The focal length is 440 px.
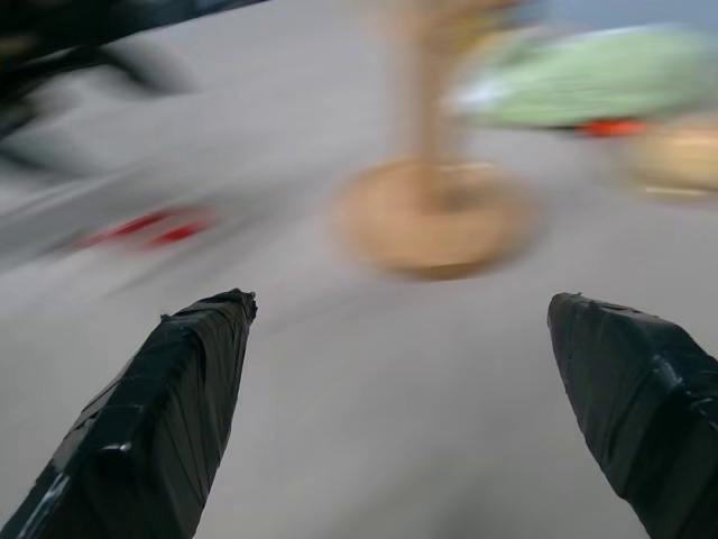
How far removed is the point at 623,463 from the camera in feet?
0.24

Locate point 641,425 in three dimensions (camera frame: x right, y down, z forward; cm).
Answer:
(4.5, 2.4, 6.8)

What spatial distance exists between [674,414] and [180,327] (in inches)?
2.98

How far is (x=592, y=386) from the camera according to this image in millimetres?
82

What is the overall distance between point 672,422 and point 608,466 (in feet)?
0.07

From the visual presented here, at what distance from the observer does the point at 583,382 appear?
0.09 meters

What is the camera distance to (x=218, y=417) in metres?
0.08

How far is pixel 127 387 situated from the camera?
0.06 metres

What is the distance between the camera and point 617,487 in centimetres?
7.4

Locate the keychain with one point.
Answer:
[146,227]

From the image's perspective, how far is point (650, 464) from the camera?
2.61 inches

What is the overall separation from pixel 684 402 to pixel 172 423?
7.1 cm

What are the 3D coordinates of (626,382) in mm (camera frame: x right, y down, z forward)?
(44, 18, 71)

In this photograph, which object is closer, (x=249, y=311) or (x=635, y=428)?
(x=635, y=428)

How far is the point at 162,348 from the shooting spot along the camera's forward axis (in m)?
0.07
